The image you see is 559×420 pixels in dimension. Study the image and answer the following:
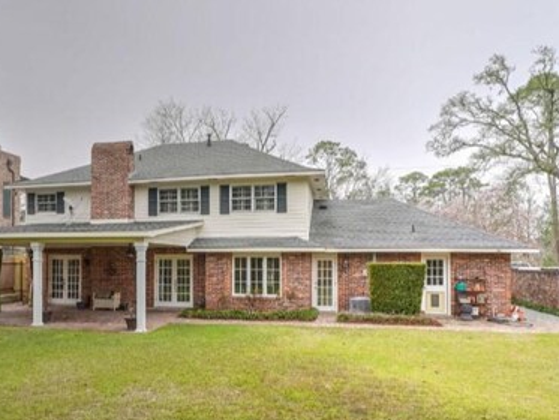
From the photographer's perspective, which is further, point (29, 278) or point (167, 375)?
point (29, 278)

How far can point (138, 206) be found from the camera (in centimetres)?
1601

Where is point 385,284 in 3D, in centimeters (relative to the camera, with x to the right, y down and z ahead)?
(324, 233, 1424)

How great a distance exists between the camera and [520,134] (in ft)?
90.0

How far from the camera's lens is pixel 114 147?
1564 cm

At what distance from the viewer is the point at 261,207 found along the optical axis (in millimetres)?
15629

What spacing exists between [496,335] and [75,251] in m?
14.0

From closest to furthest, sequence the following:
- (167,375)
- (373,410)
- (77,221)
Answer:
(373,410)
(167,375)
(77,221)

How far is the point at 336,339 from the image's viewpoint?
10638 millimetres

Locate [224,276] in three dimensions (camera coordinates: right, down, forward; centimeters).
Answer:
(-196, 230, 1503)

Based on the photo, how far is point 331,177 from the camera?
31483 mm

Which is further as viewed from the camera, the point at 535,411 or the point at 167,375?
the point at 167,375

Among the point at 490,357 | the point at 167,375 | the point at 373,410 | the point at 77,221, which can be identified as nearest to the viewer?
the point at 373,410

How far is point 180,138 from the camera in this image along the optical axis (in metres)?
31.3

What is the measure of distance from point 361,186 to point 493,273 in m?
18.6

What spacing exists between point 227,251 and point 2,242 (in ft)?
23.1

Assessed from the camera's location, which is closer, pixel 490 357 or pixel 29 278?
pixel 490 357

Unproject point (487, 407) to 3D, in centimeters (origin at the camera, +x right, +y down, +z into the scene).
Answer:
(267, 257, 607)

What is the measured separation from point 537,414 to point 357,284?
31.0 feet

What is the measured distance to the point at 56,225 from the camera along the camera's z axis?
49.6 feet

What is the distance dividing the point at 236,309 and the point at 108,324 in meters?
4.14

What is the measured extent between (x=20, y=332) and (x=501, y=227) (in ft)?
122

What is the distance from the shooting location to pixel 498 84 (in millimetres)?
26710
